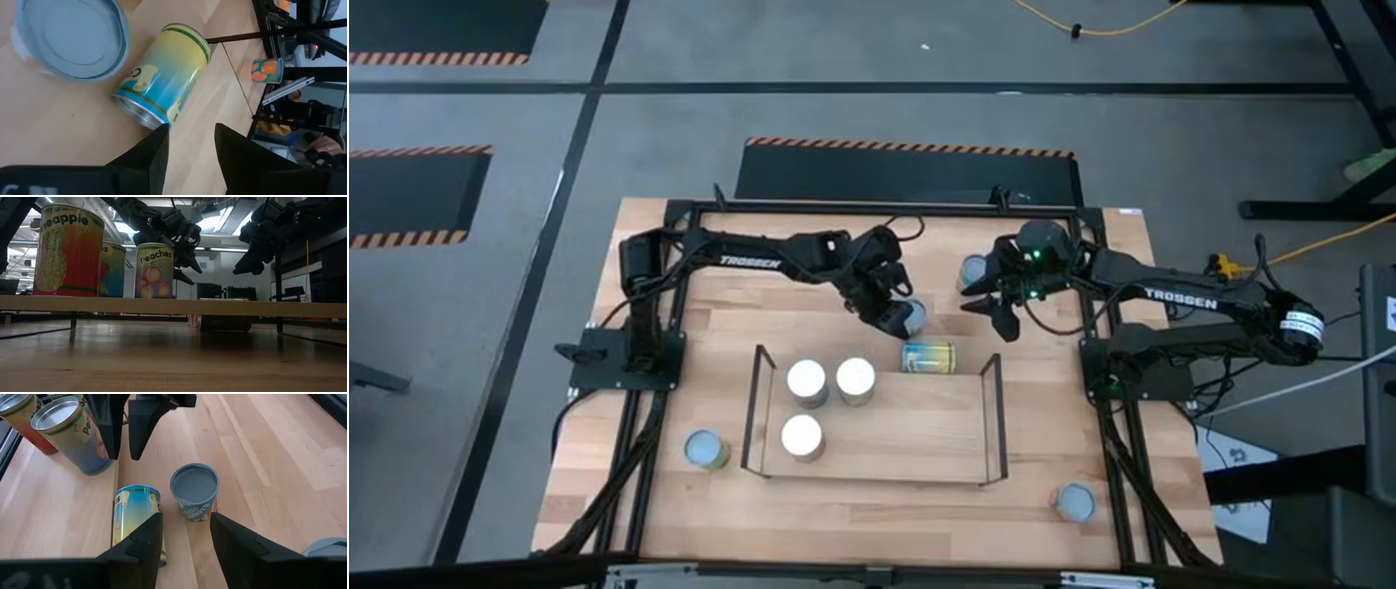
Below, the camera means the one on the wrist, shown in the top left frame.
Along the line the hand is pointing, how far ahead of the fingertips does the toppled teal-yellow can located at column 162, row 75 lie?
0.059 metres
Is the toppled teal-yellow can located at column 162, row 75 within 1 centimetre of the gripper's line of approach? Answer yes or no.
no
